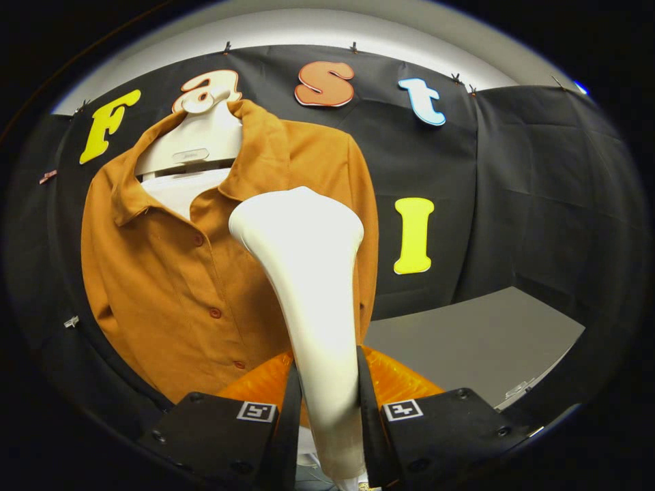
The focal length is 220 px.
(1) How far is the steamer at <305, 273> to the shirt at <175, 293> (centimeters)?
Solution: Around 20.0 centimeters
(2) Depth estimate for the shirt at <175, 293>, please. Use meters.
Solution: Around 0.211 meters
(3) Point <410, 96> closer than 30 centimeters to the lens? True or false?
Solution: False
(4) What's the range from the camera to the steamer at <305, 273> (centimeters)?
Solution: Around 11.0 centimeters
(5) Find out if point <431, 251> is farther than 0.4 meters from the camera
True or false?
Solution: True
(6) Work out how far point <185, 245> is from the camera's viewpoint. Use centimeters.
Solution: Around 20.5 centimeters
